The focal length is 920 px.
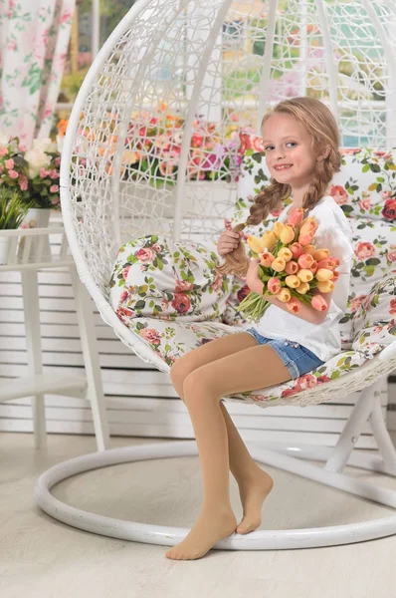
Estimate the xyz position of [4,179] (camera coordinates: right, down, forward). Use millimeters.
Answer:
(-536, -330, 2553)

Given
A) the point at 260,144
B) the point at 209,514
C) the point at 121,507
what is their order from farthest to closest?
1. the point at 260,144
2. the point at 121,507
3. the point at 209,514

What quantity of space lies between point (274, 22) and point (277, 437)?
49.9 inches

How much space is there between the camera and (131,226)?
2.76 metres

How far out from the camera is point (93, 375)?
2.69 m

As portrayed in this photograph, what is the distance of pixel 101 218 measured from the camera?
8.21ft

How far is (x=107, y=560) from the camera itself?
187 centimetres

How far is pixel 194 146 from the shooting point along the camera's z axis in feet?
9.86

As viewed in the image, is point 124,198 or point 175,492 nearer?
point 175,492

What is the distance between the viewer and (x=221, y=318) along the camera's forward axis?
8.09 ft

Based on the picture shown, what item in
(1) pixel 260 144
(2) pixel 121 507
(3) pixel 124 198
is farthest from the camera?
(3) pixel 124 198

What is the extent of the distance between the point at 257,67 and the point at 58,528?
1682mm

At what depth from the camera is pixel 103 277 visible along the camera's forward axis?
2277mm

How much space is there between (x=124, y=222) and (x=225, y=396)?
0.84 m

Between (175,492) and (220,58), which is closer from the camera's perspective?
(175,492)

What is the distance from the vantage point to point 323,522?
2125 millimetres

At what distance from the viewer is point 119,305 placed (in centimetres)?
212

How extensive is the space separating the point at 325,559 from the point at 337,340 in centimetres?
46

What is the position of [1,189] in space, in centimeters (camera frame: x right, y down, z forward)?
(-55, -30, 258)

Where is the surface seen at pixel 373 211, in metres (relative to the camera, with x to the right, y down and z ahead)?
(0.48, -0.24, 2.50)

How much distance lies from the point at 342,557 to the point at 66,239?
123cm

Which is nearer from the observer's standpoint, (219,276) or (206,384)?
(206,384)

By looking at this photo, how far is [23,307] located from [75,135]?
0.82m
